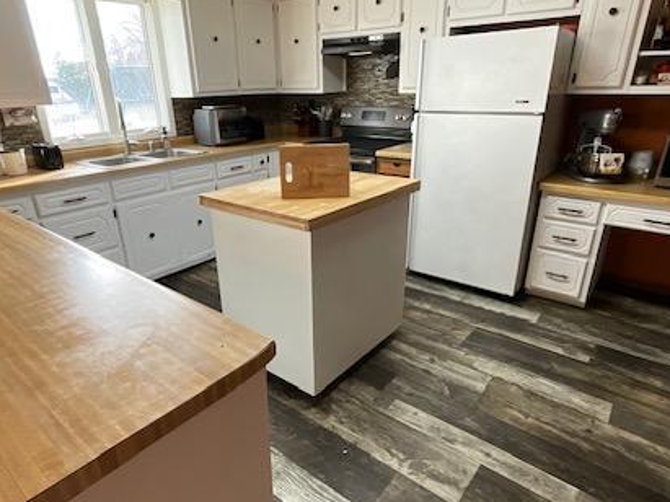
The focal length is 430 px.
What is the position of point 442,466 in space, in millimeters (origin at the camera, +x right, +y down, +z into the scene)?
(412, 845, 1677)

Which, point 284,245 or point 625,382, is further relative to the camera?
point 625,382

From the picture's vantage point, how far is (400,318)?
95.8 inches

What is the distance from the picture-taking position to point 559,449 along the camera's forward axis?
1766 millimetres

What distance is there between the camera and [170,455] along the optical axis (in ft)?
2.29

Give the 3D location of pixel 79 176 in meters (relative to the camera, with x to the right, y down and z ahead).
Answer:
(-1.58, -0.45, 2.54)

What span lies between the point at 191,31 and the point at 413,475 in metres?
3.43

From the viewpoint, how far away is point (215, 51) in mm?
3529

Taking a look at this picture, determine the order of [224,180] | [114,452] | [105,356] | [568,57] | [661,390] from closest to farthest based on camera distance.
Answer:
[114,452] → [105,356] → [661,390] → [568,57] → [224,180]

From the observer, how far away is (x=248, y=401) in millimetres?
812

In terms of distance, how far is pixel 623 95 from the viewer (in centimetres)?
276

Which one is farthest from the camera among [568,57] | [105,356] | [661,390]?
[568,57]

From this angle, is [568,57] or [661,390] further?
[568,57]

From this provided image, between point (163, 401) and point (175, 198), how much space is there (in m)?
2.71

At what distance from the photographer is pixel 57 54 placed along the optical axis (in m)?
2.89

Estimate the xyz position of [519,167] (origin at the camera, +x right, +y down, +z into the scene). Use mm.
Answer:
(1073, -490, 2585)

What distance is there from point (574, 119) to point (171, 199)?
286 centimetres

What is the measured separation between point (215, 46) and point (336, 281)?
2.67 meters

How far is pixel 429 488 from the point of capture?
1.59 m

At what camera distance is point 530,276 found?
2892mm

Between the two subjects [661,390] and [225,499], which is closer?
[225,499]

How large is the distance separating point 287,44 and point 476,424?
353 cm

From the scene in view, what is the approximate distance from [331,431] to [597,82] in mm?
2455
